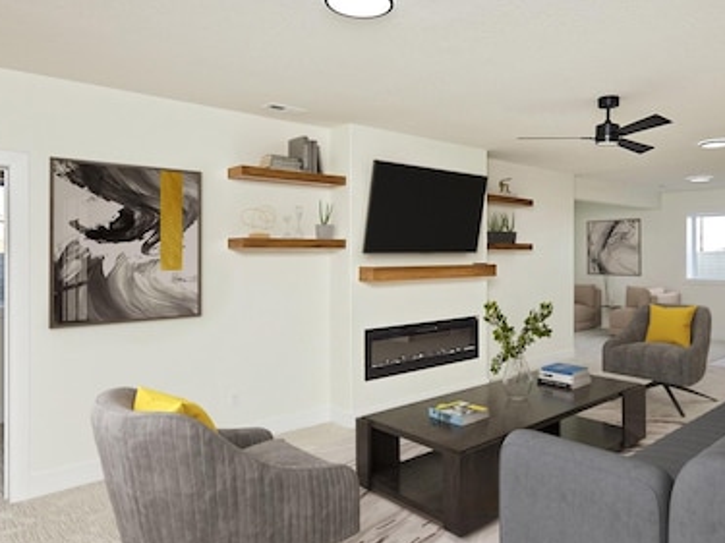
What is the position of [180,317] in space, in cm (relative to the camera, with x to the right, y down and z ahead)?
(-120, 30, 410)

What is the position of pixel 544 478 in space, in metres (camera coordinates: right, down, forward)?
(0.53, 0.60, 1.66)

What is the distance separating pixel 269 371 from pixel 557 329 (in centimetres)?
384

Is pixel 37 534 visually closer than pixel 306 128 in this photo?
Yes

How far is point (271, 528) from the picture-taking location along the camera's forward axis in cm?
217

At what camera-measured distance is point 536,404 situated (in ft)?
11.2

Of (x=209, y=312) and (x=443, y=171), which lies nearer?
(x=209, y=312)

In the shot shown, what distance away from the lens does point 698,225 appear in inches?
342

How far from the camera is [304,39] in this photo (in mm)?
2743

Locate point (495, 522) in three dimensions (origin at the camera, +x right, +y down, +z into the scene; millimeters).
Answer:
(689, 1277, 2943)

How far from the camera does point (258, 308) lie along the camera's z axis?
4466mm

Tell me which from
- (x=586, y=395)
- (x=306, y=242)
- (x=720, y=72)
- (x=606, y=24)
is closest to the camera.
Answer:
(x=606, y=24)

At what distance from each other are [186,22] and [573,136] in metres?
3.34

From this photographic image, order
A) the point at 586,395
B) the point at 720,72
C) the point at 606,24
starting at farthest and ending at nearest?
the point at 586,395 → the point at 720,72 → the point at 606,24

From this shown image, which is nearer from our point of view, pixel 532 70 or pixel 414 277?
pixel 532 70

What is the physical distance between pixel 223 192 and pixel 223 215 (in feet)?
0.54

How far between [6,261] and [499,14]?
299 centimetres

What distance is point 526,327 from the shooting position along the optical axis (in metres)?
3.65

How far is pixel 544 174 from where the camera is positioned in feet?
21.8

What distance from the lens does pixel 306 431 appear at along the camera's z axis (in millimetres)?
4606

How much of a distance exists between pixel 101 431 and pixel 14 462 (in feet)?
5.93

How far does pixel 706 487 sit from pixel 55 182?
11.9 feet

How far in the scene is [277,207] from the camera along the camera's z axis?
4.52 meters
